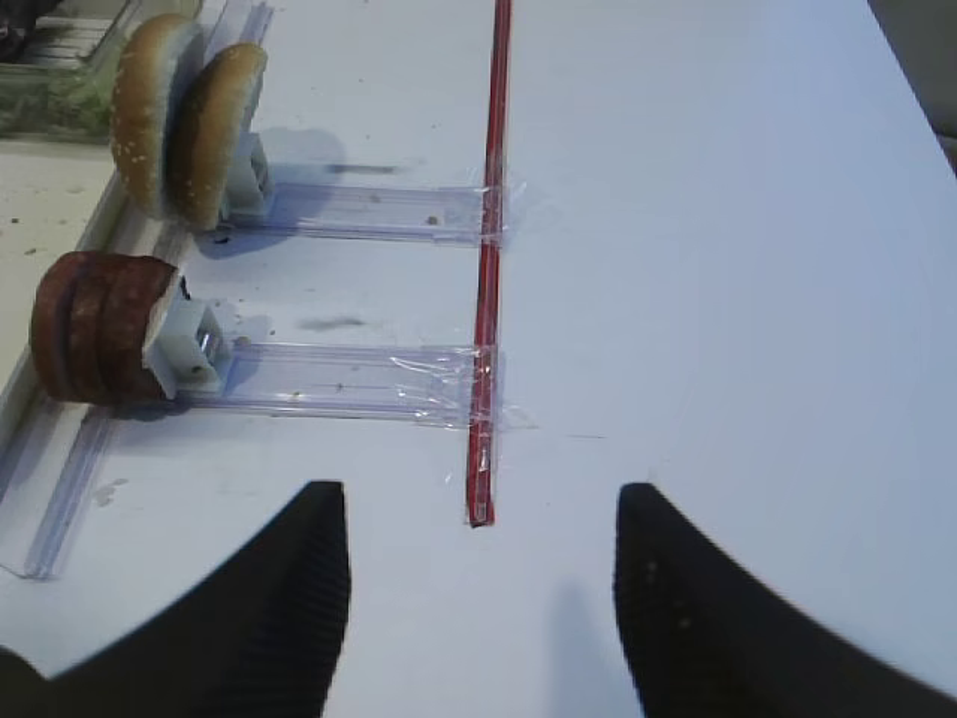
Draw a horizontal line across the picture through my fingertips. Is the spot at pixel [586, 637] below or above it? Below.
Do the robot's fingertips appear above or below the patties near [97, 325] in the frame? Below.
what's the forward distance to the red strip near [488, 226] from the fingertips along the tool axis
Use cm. About 29.2 centimetres.
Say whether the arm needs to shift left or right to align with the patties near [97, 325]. Left.
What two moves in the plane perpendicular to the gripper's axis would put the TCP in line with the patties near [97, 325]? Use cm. Left: 14.6 centimetres, down: 2.5 centimetres.
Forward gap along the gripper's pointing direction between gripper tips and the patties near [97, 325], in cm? About 16.6 centimetres.
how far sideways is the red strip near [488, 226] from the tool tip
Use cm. Right: 0.5 centimetres.
